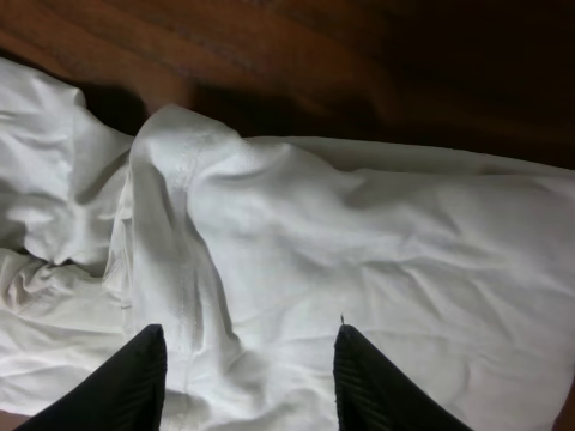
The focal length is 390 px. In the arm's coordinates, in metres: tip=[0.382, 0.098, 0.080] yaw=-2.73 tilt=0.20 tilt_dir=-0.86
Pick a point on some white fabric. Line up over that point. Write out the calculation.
White fabric: pixel (280, 232)
Going straight down, the gripper lands at: (264, 241)
Gap right in the image ≈ 0.007 m
Gap up in the image ≈ 0.010 m
Image right, in the arm's axes = (cos(yaw), sin(yaw)) = (cos(-2.73), sin(-2.73)) = (-0.916, -0.400)
Image up, in the arm's axes = (-sin(yaw), cos(yaw)) = (0.400, -0.916)
Move = gap right × image right + gap up × image up = 0.007 × (-0.916, -0.400) + 0.010 × (0.400, -0.916) = (-0.002, -0.012) m
New position = tip + move = (0.382, 0.098) + (-0.002, -0.012) = (0.380, 0.086) m
Length of the move = √((-0.002)² + (-0.012)²) = 0.012 m
Lined up already (within 0.02 m)? 0.012 < 0.02, so yes
